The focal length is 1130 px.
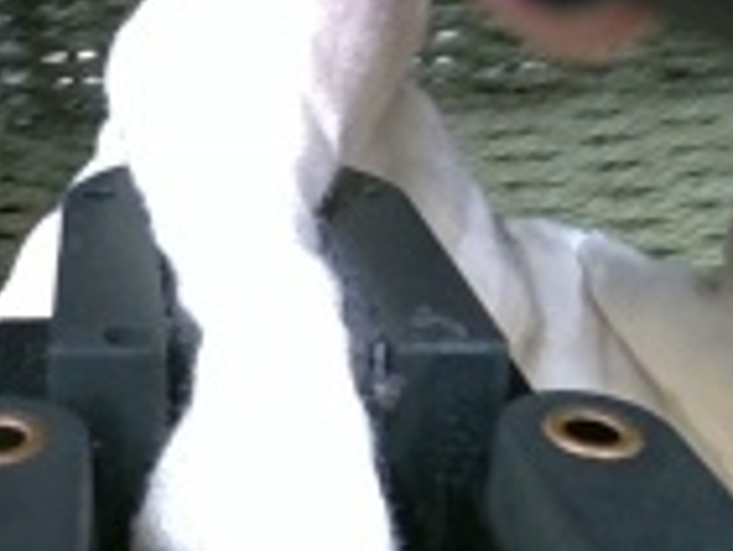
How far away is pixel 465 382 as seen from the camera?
0.076 metres

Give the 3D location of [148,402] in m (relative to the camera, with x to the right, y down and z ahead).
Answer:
(-0.014, 0.008, 0.073)

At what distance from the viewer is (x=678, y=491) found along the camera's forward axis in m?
0.068

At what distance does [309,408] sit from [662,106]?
29.9 centimetres

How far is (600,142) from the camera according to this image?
0.348m

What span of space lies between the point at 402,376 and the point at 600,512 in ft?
0.050

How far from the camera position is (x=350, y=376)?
0.260ft

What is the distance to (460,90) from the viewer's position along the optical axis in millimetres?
353

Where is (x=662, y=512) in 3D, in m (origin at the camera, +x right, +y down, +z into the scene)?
(0.015, 0.012, 0.066)

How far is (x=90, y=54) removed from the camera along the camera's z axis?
325 mm

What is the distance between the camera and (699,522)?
0.066m

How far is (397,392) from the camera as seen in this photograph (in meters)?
0.076

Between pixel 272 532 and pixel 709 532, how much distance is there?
0.079 ft

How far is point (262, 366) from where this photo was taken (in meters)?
0.077

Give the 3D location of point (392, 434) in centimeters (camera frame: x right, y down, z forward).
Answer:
(0.1, 1.0, 7.7)
